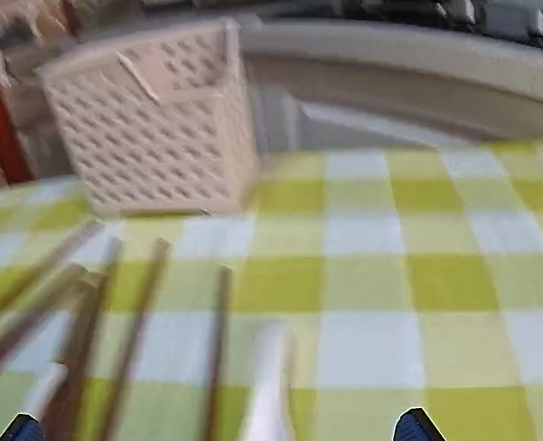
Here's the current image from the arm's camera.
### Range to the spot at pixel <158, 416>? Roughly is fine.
Around 23cm.

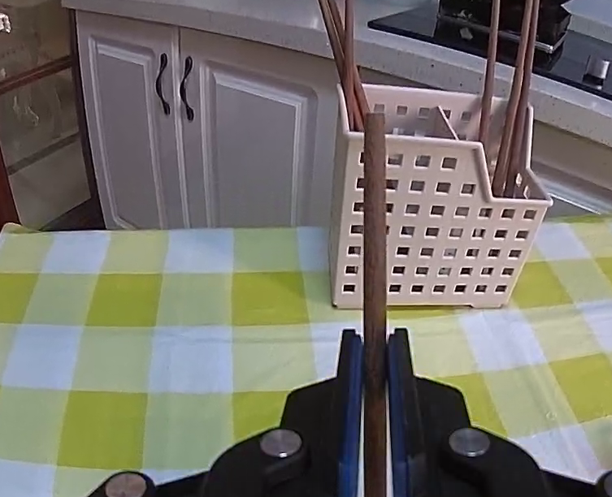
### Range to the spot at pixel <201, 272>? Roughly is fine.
Around 40cm.

